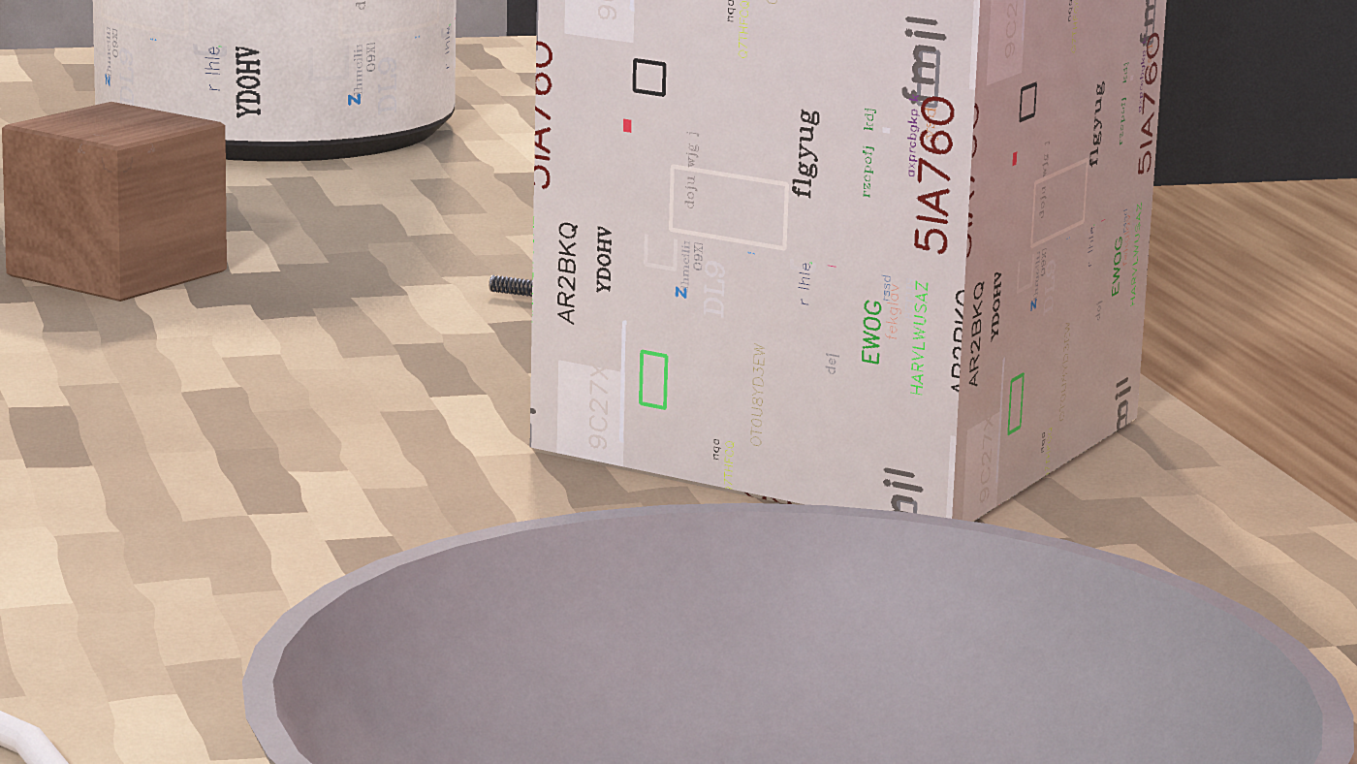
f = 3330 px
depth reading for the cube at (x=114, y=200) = 55.4 centimetres.
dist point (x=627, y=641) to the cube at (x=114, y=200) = 20.9 centimetres.
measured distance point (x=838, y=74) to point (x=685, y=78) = 2.4 centimetres.
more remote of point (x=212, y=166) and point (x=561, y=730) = Point (x=212, y=166).
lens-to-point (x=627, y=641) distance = 37.4 centimetres.
